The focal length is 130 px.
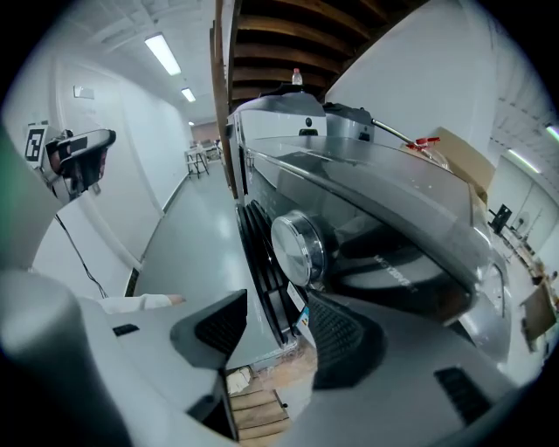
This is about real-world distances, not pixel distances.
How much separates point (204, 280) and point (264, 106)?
4.051 feet

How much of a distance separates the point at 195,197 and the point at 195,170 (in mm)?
1835

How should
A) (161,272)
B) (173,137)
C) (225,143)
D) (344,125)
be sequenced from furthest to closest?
(173,137) > (225,143) > (161,272) > (344,125)

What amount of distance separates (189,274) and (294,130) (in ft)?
4.283

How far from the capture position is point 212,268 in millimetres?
1032

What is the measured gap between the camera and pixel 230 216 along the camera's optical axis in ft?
5.222

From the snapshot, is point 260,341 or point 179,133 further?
point 179,133

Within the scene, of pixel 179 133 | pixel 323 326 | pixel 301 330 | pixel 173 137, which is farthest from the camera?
pixel 179 133

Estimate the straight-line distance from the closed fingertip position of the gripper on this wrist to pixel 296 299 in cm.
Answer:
8.8

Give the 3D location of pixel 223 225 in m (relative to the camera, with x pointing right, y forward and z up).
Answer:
(-0.650, 1.460, 0.001)

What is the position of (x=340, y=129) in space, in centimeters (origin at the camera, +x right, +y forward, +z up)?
(48.7, 86.3, 77.0)

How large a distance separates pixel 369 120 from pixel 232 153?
3.849 ft

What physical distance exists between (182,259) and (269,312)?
4.133 feet

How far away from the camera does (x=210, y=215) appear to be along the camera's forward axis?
5.354ft

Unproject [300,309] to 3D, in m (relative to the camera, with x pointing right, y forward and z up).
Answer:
(0.029, 0.168, -0.119)

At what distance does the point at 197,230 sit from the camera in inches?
55.49

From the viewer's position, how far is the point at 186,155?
113.88 inches

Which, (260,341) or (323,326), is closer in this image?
(323,326)

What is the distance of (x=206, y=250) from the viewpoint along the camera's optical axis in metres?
1.183

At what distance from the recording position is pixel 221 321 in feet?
0.205

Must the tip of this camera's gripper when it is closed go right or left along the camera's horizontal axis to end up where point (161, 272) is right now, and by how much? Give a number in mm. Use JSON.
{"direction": "left", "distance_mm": 1126}

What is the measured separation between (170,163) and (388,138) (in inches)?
137.05

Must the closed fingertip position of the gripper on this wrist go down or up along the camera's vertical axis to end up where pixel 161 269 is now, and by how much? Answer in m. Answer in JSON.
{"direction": "down", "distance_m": 0.375}

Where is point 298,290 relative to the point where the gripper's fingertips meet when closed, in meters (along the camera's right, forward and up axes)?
(0.032, 0.057, -0.033)

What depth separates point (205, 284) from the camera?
0.920 metres

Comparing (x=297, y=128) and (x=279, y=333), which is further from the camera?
(x=297, y=128)

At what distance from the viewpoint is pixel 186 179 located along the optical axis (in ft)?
9.453
